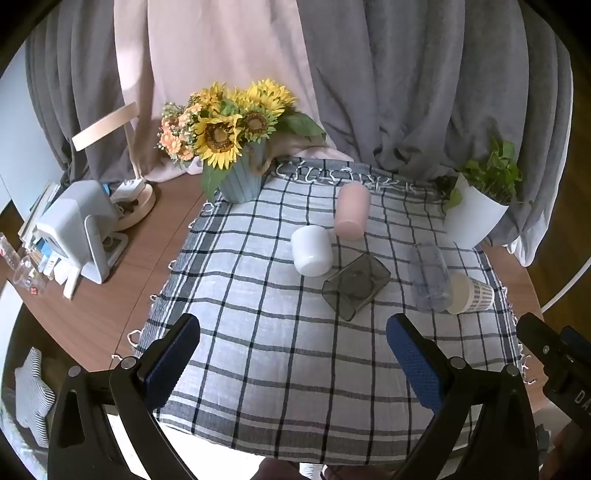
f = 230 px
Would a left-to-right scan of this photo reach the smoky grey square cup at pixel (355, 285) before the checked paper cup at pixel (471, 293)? Yes
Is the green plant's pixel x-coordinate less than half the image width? No
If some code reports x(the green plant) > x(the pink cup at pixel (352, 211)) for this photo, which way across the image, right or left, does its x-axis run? Right
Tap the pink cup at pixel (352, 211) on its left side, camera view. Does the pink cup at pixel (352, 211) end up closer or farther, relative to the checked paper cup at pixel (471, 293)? Closer
